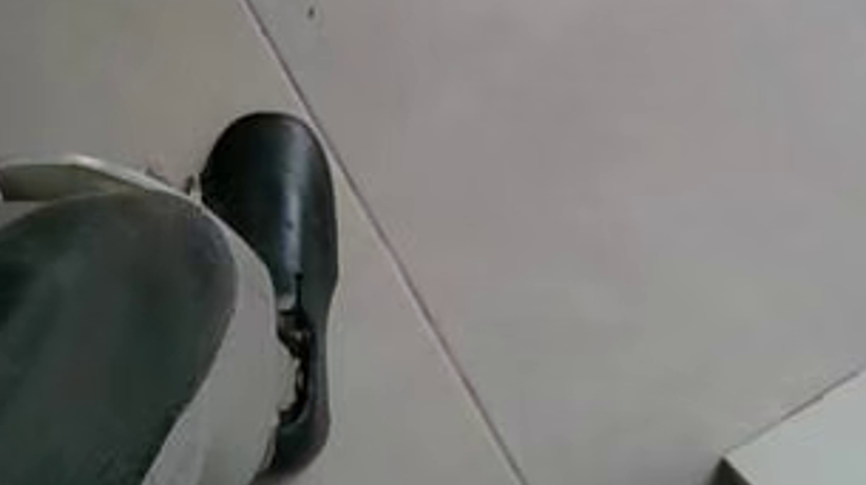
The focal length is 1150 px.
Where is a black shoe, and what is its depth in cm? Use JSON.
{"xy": [268, 182], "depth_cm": 62.3}
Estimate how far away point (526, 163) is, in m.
0.664
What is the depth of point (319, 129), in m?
0.661
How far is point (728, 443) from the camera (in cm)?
66.6
